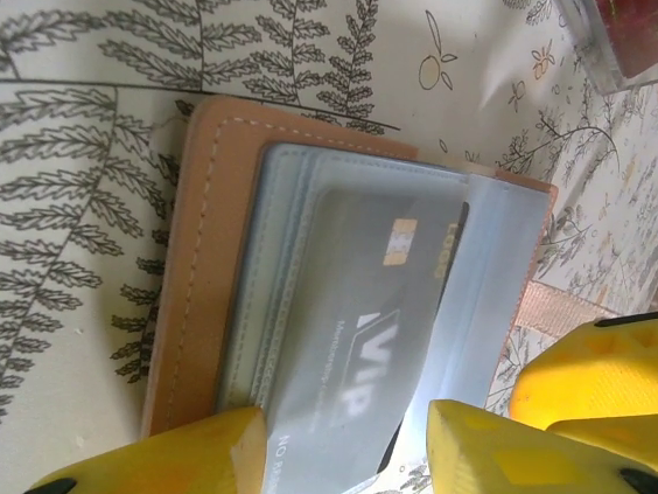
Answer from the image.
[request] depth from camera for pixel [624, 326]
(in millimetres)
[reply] I'd say 132 millimetres.
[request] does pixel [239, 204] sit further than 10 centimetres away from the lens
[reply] no
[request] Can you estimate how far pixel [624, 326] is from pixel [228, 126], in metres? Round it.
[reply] Straight line: 0.13 metres.
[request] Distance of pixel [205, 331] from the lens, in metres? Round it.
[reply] Its depth is about 0.08 metres.
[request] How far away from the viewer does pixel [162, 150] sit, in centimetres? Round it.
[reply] Pixel [162, 150] sits about 7 centimetres away.
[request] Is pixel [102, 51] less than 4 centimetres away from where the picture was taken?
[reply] no
